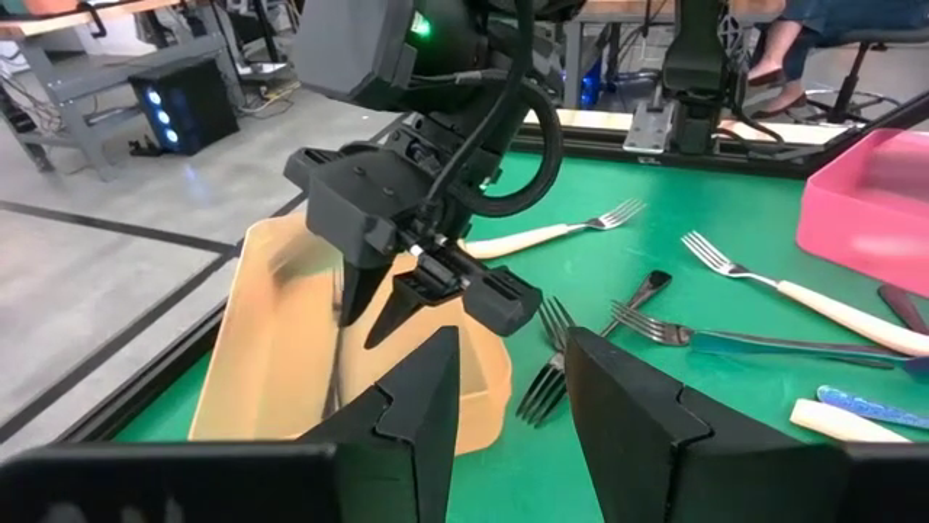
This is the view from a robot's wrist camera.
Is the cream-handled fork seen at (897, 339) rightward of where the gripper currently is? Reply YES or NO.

YES.

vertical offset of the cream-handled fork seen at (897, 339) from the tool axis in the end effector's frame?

113 mm down.

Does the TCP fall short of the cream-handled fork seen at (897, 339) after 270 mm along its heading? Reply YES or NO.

NO.

